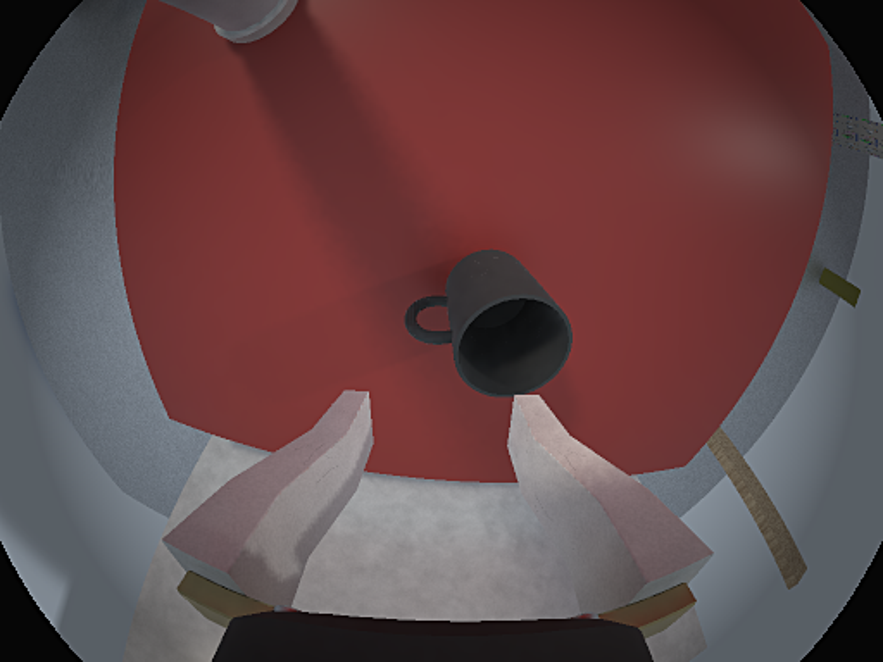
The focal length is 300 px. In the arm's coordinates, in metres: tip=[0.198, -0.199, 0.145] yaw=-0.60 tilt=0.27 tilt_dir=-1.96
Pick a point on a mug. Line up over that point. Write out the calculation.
Mug: at (504, 331)
Spot straight below the gripper: (432, 256)
Offset right in the image ≈ 0.074 m
Offset up in the image ≈ -0.072 m
Image right, in the arm's axes = (cos(yaw), sin(yaw)) = (cos(-0.60), sin(-0.60)) = (0.825, -0.565)
Image up, in the arm's axes = (-sin(yaw), cos(yaw)) = (0.565, 0.825)
Move = offset right × image right + offset up × image up = 0.074 × (0.825, -0.565) + (-0.072) × (0.565, 0.825) = (0.020, -0.101) m
Goal = tip + move = (0.198, -0.199) + (0.020, -0.101) = (0.218, -0.300) m
Length of the move = √(0.020² + (-0.101)²) = 0.103 m
Lined up before moving (within 0.02 m)? 0.103 ≥ 0.02, so no
